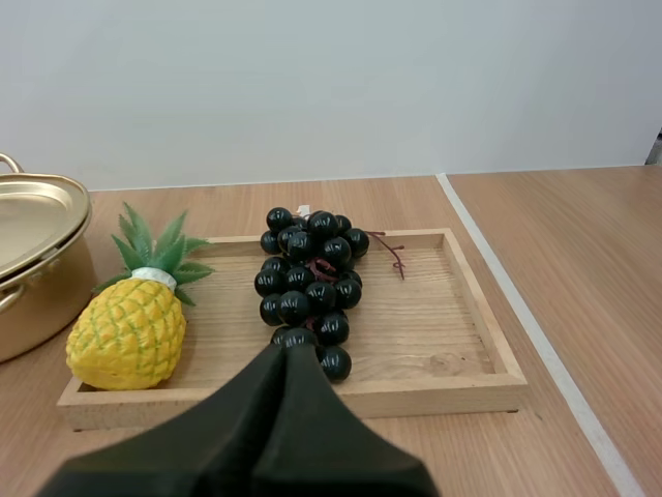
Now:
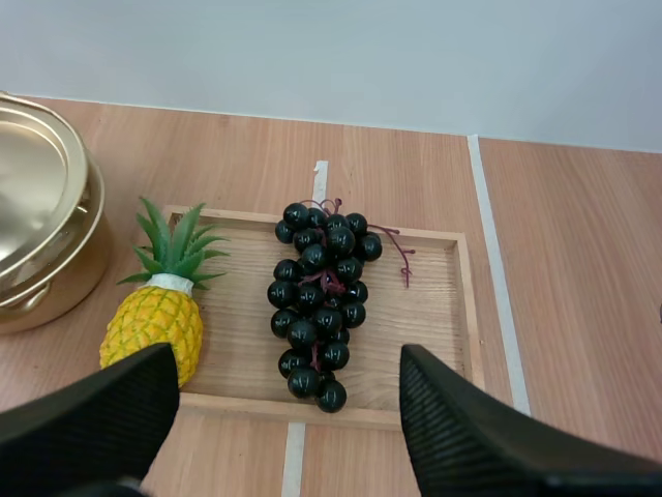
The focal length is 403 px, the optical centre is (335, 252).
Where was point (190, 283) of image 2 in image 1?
[173, 280]
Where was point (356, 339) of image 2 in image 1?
[356, 328]
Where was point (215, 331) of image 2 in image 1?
[201, 340]
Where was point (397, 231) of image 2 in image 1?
[383, 233]
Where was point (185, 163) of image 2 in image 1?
[173, 221]
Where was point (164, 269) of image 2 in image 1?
[145, 263]
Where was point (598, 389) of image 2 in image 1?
[639, 346]
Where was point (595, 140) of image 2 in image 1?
[551, 162]
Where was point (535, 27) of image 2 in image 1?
[465, 65]
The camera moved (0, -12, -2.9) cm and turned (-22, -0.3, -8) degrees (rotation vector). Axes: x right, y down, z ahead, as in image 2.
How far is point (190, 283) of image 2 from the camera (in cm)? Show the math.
In image 1: (173, 280)
Lens distortion: small
Corrected for the turn = (173, 280) rotated by (22, 0.3, 8) degrees = (175, 97)
Disparity in y = 97 - 283 = -186 px
Pixels from centre = 97 - 252 = -155 px
Depth = (focal length · move down - pixels from centre · move ahead) / disparity = (403 · (-12) - (-155) · (-2.9)) / (-186) = (-4836 - 449.5) / (-186) = -5285.5 / (-186) = 28.4 cm
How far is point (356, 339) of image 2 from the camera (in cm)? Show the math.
In image 1: (356, 328)
Lens distortion: small
Corrected for the turn = (356, 328) rotated by (22, 0.3, 8) degrees = (358, 174)
Disparity in y = 174 - 339 = -165 px
Pixels from centre = 174 - 252 = -78 px
Depth = (focal length · move down - pixels from centre · move ahead) / disparity = (403 · (-12) - (-78) · (-2.9)) / (-165) = (-4836 - 226.2) / (-165) = -5062.2 / (-165) = 30.7 cm
